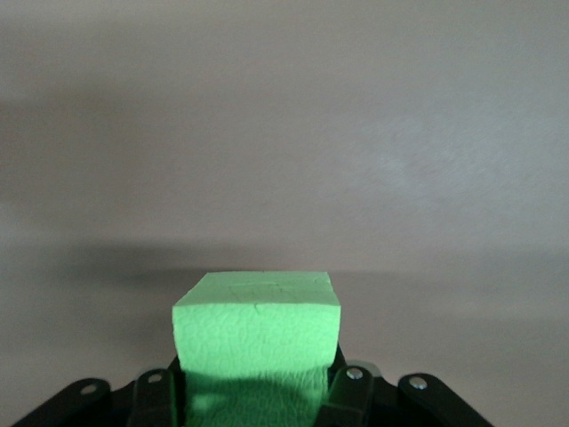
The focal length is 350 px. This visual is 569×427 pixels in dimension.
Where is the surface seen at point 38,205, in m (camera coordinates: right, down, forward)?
(-0.201, -0.007, 0.276)

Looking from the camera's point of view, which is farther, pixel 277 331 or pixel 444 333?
pixel 444 333

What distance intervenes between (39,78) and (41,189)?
0.089 meters

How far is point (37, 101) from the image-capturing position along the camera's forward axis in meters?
0.275

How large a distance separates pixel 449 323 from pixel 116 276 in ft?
0.861

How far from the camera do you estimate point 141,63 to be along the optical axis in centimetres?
27.0

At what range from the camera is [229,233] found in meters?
0.268

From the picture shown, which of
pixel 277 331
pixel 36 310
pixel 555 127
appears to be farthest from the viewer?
pixel 36 310

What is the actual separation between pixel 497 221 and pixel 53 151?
1.155 ft

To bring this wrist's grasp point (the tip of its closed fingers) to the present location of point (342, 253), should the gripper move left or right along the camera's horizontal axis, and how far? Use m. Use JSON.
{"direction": "right", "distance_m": 0.054}

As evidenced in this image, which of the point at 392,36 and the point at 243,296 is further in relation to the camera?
the point at 392,36

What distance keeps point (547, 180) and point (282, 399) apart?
25.7 centimetres

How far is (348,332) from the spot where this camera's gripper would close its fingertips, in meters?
0.121

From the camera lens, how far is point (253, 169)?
10.50 inches

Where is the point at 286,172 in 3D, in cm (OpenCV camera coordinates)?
(0.0, -3.3, 26.6)

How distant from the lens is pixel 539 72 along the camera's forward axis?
255 mm

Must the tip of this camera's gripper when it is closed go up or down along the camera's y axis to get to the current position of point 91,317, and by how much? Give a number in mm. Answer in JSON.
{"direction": "down", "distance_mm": 23}

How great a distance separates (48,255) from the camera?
276mm

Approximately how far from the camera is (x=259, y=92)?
0.871ft

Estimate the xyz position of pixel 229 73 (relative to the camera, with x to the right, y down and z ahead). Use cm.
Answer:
(-4.4, -11.0, 26.6)

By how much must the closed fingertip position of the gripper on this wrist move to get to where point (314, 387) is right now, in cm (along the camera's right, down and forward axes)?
(2.0, 0.0, -4.5)

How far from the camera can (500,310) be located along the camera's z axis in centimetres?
26.0

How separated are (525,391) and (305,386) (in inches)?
9.36

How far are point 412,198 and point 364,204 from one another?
36mm

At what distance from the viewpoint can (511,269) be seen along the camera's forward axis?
25.9 centimetres

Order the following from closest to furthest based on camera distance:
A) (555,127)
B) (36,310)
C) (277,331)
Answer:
(277,331), (555,127), (36,310)
